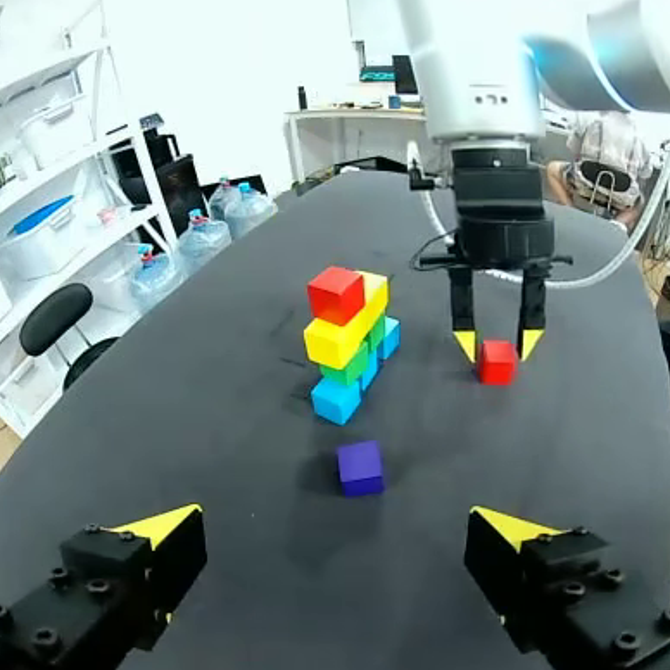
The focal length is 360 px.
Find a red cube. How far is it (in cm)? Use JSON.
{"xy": [335, 292], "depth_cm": 24.5}
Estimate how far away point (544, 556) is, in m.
0.062
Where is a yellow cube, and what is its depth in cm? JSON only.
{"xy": [330, 344], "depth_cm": 26.3}
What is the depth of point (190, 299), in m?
0.480
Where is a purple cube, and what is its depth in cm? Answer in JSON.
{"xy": [358, 458], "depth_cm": 26.0}
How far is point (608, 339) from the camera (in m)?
0.349
